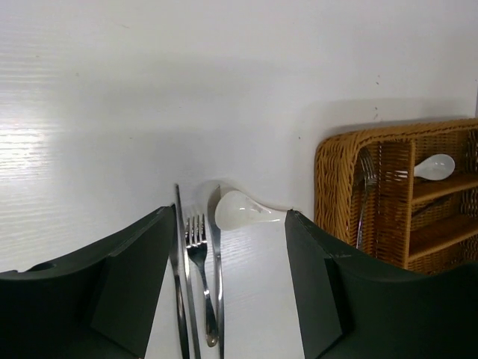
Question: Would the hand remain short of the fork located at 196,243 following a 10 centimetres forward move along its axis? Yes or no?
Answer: no

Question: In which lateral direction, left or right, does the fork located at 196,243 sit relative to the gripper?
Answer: left

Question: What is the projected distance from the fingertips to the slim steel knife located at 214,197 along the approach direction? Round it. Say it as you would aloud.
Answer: ten centimetres

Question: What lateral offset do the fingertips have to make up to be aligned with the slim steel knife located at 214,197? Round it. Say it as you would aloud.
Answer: two centimetres to the left

